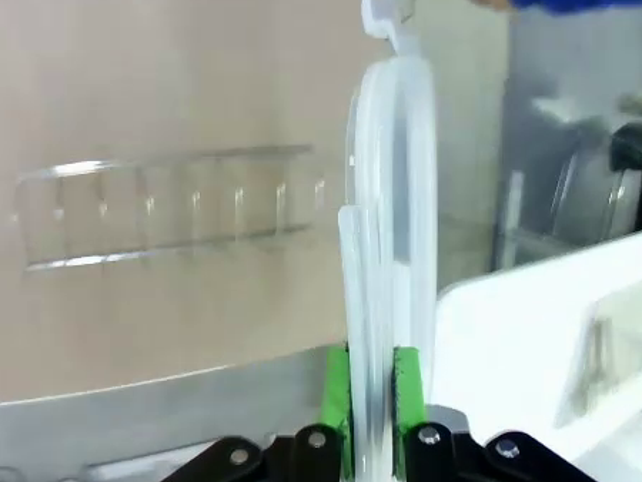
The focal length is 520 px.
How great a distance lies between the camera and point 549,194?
202.3cm

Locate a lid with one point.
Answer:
(390, 224)

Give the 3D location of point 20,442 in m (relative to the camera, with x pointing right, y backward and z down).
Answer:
(-0.831, -1.193, 0.561)

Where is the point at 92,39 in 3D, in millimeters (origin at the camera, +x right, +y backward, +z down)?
(-208, -413, -180)

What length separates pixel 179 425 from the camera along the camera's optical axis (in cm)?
140.5

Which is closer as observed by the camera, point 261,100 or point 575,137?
point 261,100

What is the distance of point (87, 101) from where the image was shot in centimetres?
42.8

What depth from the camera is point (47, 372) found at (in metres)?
0.475

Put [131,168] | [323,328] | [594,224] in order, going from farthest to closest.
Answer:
1. [594,224]
2. [323,328]
3. [131,168]

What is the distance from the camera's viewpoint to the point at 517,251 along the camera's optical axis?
2011 millimetres

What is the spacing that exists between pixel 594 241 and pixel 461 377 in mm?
1884

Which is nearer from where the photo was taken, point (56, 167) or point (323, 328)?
point (56, 167)

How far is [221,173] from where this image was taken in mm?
506

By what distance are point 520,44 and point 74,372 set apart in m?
1.823

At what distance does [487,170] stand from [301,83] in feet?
4.769

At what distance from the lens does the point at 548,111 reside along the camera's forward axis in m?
1.899

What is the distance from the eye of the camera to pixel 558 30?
5.953 feet

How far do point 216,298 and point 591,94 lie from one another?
2075 mm
